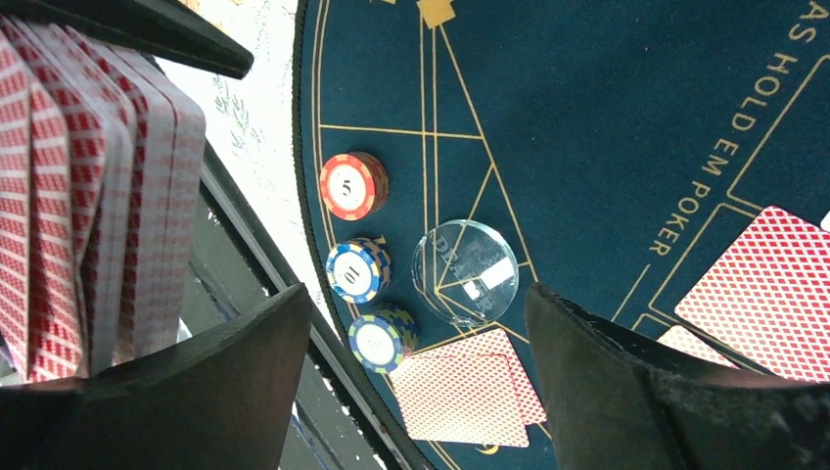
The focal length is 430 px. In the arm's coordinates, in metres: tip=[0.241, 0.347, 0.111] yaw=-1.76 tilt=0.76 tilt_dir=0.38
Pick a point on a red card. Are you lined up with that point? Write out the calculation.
Red card: at (756, 303)
Spot straight below the gripper: (499, 231)
Error right in the image ≈ 0.119 m
Error up in the image ≈ -0.021 m
Image right, in the arm's axes = (cos(yaw), sin(yaw)) = (cos(-1.76), sin(-1.76)) = (-0.188, -0.982)
Image up, in the arm's axes = (-sin(yaw), cos(yaw)) = (0.982, -0.188)
Move = error right * image right + error up * image up = 0.119 * (-0.188, -0.982) + (-0.021) * (0.982, -0.188) = (-0.043, -0.113) m
New position = tip + move = (0.241, 0.347) + (-0.043, -0.113) = (0.198, 0.234) m
Distance to move = sqrt((-0.043)^2 + (-0.113)^2) = 0.121 m
Lined up (within 0.02 m)? 0.121 >= 0.02, so no
